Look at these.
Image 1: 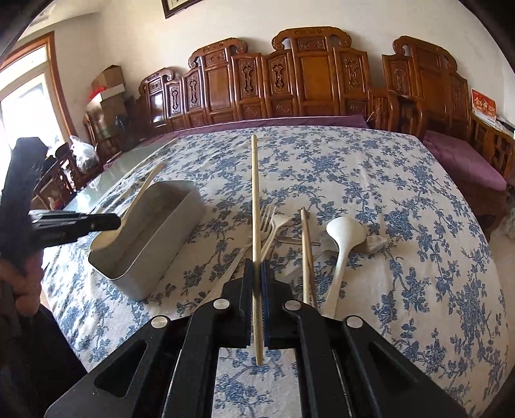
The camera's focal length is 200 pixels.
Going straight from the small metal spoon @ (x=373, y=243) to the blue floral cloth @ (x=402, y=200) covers 137 mm.
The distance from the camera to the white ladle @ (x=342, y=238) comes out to 217 mm.
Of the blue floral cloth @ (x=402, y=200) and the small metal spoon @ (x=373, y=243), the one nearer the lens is the small metal spoon.
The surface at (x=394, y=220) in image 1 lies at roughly 243 mm from the camera.
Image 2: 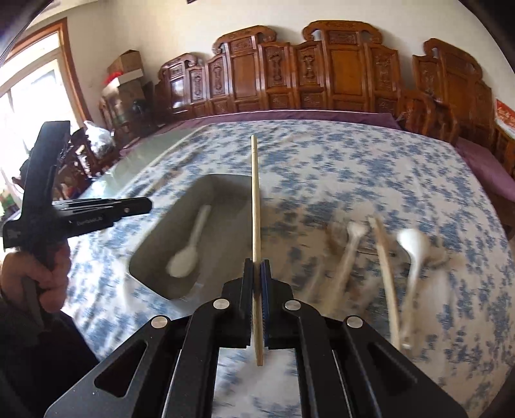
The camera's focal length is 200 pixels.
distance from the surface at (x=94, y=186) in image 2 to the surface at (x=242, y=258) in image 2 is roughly 798 mm
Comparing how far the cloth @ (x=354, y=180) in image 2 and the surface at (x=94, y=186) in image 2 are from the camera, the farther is the surface at (x=94, y=186) in image 2.
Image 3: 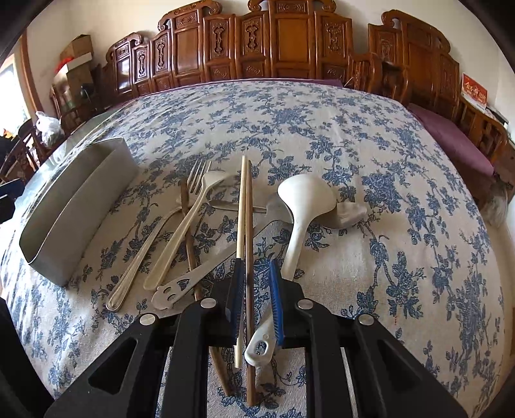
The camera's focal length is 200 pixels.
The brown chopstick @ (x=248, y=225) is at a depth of 153 mm.
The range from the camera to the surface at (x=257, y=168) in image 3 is 220 mm.
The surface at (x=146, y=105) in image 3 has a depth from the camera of 490 mm.
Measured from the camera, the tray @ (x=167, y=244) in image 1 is 253 mm away.
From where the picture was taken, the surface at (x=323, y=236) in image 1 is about 250 mm away.
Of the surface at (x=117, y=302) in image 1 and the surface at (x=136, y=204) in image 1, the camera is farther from the surface at (x=136, y=204) in image 1.
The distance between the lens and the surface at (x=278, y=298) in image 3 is 85 mm.
